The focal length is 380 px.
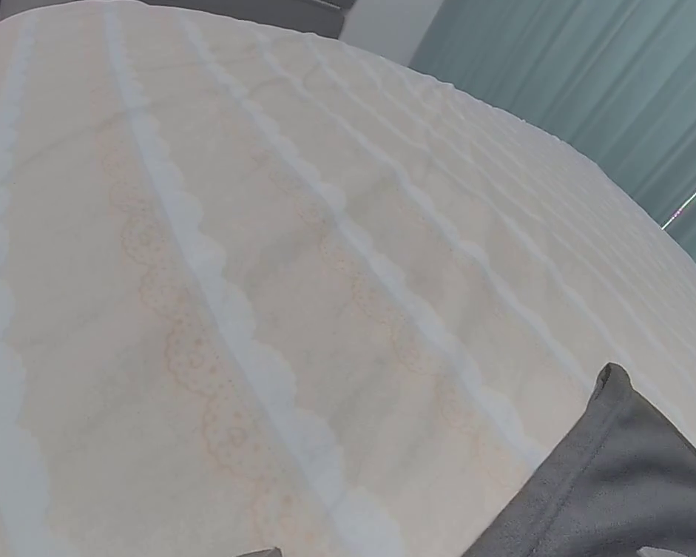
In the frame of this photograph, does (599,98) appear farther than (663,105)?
Yes

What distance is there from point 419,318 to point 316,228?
6.8 centimetres

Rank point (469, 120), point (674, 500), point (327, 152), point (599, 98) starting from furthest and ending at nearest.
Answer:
point (599, 98), point (469, 120), point (327, 152), point (674, 500)

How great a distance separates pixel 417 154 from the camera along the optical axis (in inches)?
13.38

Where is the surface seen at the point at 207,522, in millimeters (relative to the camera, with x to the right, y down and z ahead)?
(-39, 58, 85)

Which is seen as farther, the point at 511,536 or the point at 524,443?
the point at 524,443

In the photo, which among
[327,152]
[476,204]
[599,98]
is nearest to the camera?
[327,152]

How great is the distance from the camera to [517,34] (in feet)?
5.336

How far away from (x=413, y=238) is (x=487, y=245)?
0.065m

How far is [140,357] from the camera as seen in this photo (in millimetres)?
115

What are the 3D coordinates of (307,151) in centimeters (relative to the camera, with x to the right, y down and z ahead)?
(-2.8, -8.2, 25.6)

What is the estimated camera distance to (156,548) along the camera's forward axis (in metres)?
0.077

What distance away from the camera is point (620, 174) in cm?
133.3

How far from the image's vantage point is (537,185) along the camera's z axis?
0.470 metres

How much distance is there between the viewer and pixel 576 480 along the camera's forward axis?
11.8 centimetres

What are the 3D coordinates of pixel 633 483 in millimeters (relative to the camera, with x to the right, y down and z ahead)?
(124, 88, 122)

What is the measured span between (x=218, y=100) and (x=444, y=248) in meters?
0.186

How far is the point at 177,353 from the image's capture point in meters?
0.120

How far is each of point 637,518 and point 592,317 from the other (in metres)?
0.167

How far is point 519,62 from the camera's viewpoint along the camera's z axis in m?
1.650

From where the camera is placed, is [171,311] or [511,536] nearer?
[511,536]

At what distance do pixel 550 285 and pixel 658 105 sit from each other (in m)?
1.564

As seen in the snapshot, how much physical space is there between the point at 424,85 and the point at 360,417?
613 millimetres
